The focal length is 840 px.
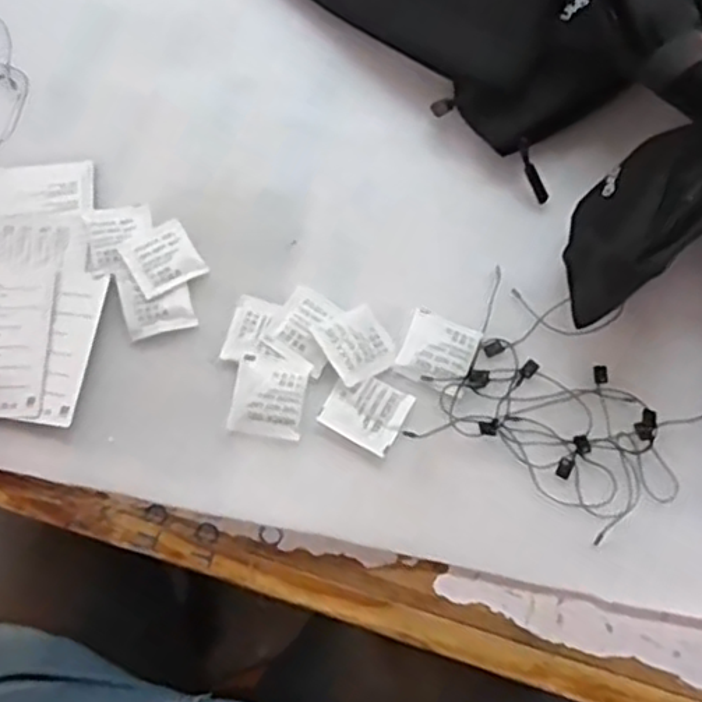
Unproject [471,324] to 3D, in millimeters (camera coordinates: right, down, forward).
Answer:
(68, -16, 481)

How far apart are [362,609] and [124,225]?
25.7 centimetres

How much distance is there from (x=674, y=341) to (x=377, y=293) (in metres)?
0.167

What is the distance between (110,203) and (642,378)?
326 mm

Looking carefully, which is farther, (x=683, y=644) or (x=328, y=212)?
(x=328, y=212)

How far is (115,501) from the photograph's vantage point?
0.455m

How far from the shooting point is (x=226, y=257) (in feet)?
1.618

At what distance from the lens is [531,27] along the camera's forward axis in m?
0.482

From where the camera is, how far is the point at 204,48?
1.788ft

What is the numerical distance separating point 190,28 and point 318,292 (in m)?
0.215

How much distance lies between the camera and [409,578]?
44.3 centimetres

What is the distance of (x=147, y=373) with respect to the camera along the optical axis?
0.469 metres

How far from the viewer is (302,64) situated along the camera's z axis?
0.535 m

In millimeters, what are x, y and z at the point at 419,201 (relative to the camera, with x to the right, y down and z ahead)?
(41, -90, 503)

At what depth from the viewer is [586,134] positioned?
50.2cm

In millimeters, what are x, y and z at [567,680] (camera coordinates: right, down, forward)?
(108, 164, 433)

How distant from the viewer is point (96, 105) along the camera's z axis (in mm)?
530

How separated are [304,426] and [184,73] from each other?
0.254m

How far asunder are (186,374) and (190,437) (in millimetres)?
35

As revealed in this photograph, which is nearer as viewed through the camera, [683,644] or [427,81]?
[683,644]
